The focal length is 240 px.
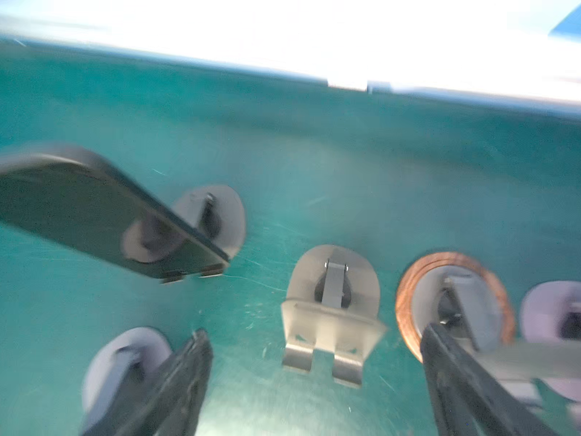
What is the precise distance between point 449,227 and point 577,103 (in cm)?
12.6

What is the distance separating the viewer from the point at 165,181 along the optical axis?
11.17 inches

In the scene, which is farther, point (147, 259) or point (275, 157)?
point (275, 157)

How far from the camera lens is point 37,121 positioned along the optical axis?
1.105 ft

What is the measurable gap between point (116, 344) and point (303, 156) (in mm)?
246

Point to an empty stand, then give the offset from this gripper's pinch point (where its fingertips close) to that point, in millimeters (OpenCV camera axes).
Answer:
(332, 313), offset (16, 3, 35)

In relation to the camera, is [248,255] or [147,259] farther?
[248,255]

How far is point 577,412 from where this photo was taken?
0.510ft

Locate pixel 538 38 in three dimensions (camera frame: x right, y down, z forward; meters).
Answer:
(0.183, -0.124, 0.157)

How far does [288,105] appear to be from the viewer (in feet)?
0.92

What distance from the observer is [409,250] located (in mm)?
222

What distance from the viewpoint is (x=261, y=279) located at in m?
0.24

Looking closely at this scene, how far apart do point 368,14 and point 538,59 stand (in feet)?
0.44

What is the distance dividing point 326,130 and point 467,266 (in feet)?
0.60

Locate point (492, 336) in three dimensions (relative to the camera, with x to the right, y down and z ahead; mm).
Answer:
(134, 73, 157)

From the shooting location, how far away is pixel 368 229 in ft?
0.76

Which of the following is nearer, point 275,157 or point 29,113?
point 275,157

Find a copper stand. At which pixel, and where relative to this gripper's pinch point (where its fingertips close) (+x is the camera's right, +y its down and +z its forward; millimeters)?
(405,302), offset (92, 23, 108)

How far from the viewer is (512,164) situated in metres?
0.22
